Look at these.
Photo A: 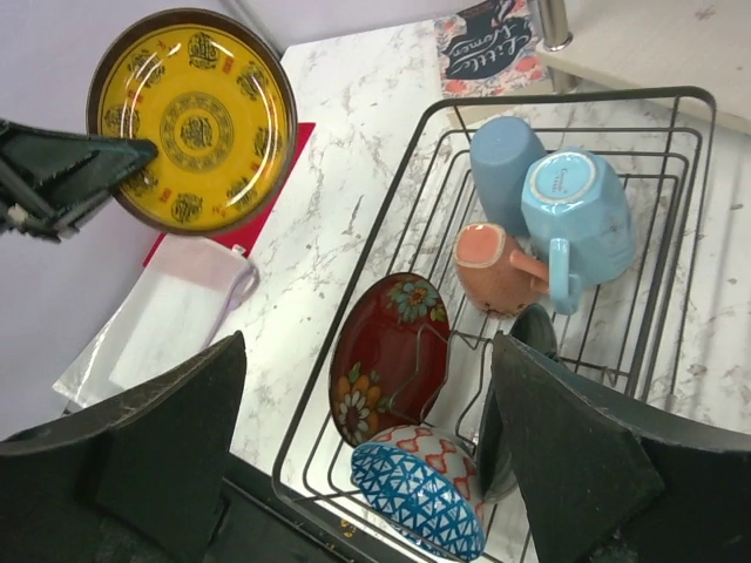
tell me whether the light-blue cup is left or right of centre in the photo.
right
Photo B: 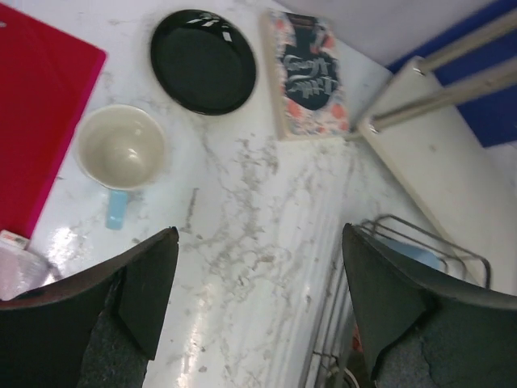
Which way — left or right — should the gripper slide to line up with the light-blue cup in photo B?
left
